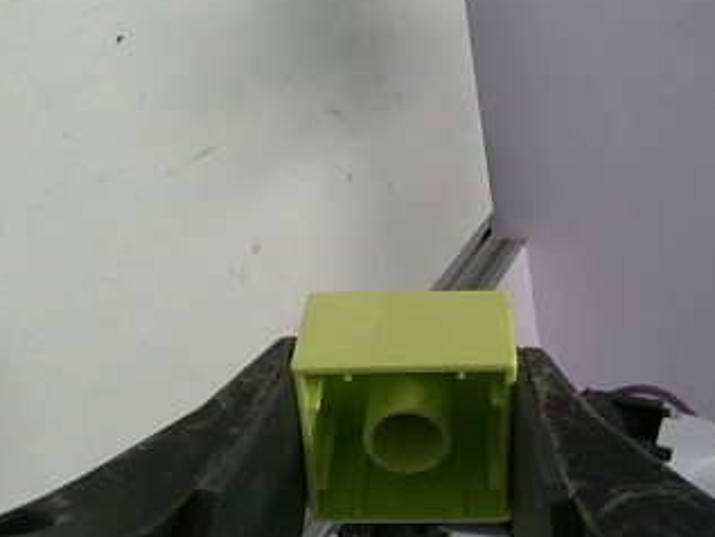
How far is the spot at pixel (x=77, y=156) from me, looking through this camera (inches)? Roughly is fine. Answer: 12 inches.
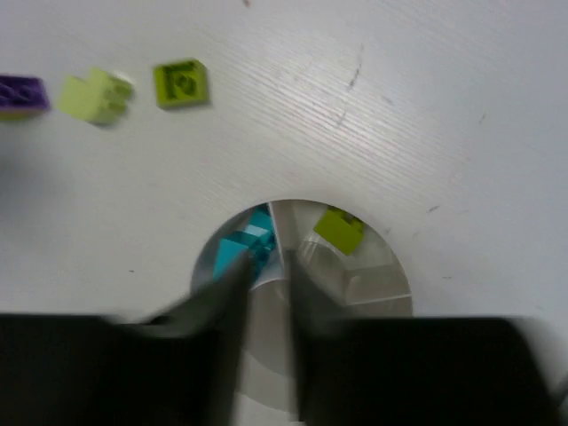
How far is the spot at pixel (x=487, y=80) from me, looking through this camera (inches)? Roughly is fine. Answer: 11 inches.
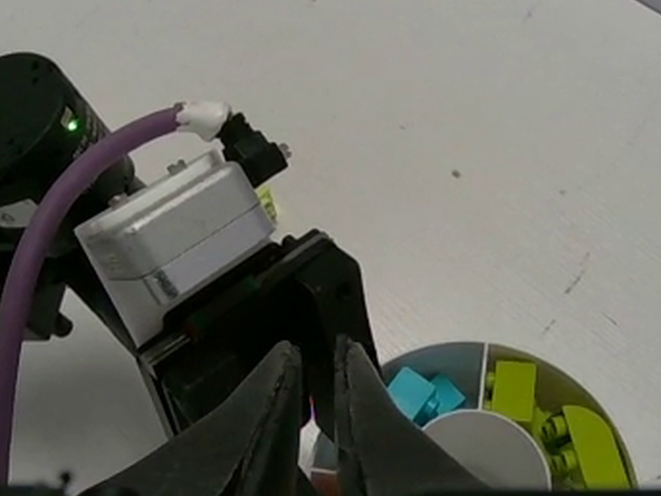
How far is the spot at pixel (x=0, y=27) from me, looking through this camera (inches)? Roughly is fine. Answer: 26 inches.
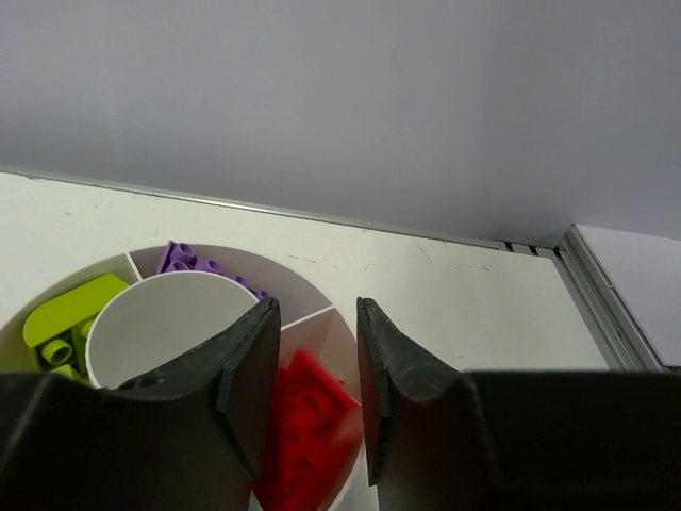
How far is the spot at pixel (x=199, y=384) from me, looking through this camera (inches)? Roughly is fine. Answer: 3 inches.
